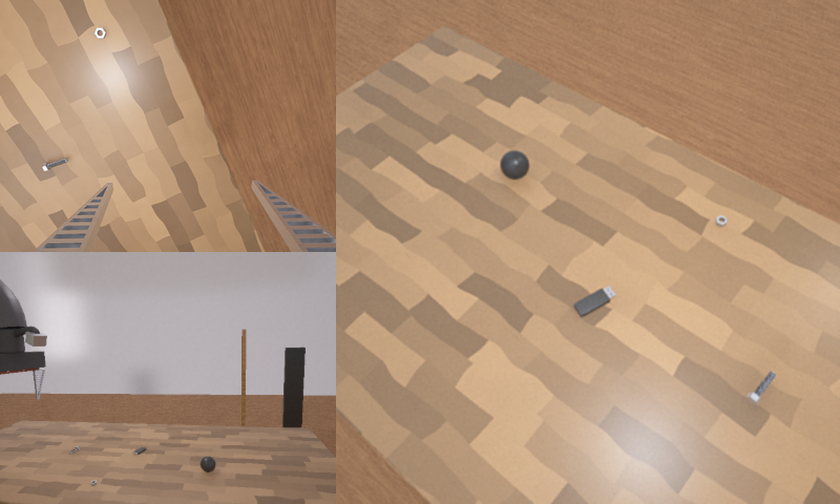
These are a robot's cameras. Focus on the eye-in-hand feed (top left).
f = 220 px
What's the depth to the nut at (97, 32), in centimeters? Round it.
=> Roughly 31 cm from the viewpoint.
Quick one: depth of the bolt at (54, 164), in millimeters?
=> Estimated at 358 mm.
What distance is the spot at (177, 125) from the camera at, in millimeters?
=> It's roughly 353 mm from the lens.
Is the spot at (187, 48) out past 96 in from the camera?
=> Nope.
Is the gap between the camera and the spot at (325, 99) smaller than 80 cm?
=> Nope.
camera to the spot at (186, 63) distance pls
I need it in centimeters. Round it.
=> Estimated at 112 cm.
